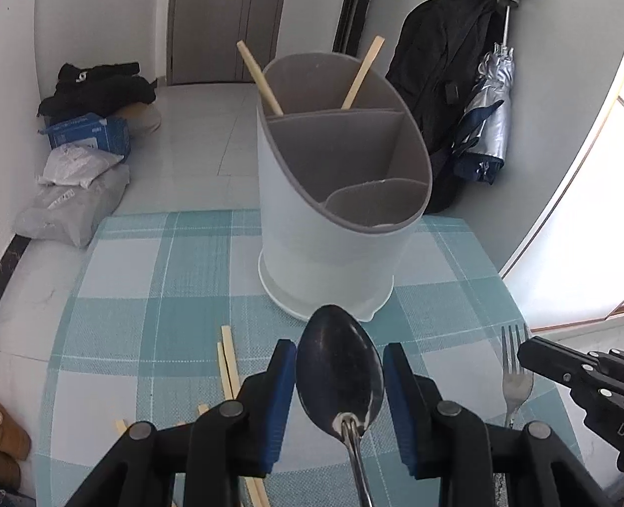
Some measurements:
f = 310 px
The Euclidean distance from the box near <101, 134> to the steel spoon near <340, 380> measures 124.0 cm.
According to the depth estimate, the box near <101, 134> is 89.5 cm from the camera.
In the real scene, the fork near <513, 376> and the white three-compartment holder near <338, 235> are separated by 13.6 cm, point to point.
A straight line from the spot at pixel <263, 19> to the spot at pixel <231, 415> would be 245.7 cm long.
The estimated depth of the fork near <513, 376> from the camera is 14.5 cm.
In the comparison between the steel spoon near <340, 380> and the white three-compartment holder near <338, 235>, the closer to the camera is the steel spoon.
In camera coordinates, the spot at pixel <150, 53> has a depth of 166.0 cm.
